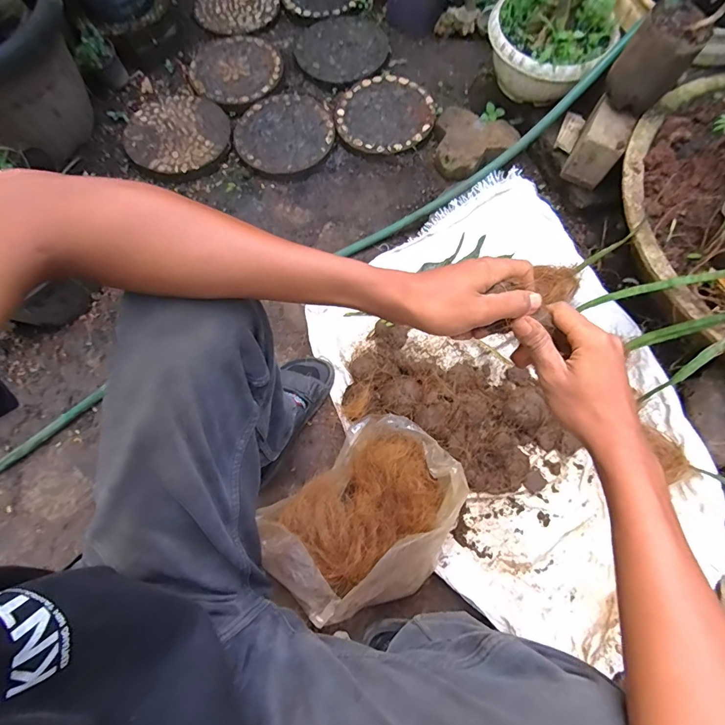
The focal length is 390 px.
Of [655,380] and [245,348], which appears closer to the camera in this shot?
[245,348]

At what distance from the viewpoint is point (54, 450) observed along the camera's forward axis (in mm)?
744

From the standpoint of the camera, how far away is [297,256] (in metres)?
0.278

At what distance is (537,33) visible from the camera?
806mm

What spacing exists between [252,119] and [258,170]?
155mm

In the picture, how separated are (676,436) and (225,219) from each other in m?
0.779

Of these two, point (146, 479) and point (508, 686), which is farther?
point (146, 479)

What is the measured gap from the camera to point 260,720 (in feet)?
1.143

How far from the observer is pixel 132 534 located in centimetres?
35.8

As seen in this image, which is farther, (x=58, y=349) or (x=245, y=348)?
(x=58, y=349)

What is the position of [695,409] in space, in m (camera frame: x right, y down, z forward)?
(0.580, 0.082, 0.679)

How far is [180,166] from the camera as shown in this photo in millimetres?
917

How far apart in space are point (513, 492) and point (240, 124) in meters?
1.030

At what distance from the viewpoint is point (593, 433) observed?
293mm

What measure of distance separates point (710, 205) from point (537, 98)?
45.5 centimetres

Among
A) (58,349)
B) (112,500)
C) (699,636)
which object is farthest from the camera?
(58,349)

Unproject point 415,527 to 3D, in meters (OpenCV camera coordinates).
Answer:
(0.080, 0.250, 0.592)

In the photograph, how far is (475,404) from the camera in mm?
706

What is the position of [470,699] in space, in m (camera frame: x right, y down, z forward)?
(0.073, 0.229, 0.265)

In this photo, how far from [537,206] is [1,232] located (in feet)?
2.833

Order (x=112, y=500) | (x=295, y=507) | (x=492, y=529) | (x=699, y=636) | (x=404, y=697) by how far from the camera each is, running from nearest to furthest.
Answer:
(x=699, y=636) → (x=404, y=697) → (x=112, y=500) → (x=295, y=507) → (x=492, y=529)

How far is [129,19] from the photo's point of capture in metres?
0.935

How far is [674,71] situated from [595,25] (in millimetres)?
262
